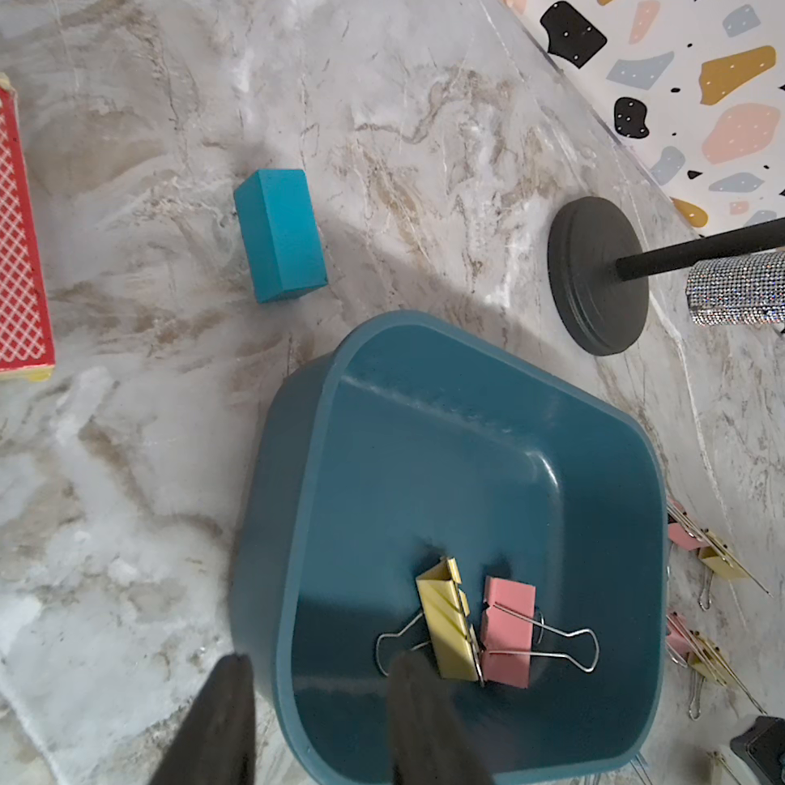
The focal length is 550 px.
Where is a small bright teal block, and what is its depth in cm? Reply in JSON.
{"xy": [281, 238], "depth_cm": 23.4}
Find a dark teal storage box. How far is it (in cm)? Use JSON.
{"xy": [427, 450], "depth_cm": 29.6}
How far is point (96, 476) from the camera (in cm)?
20.6
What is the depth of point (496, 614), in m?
0.296
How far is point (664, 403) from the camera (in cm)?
46.3
